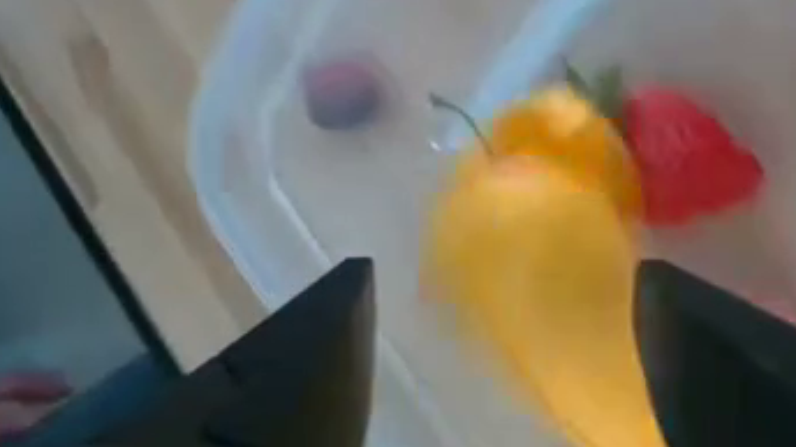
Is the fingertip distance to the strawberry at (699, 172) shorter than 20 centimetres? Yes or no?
Yes.
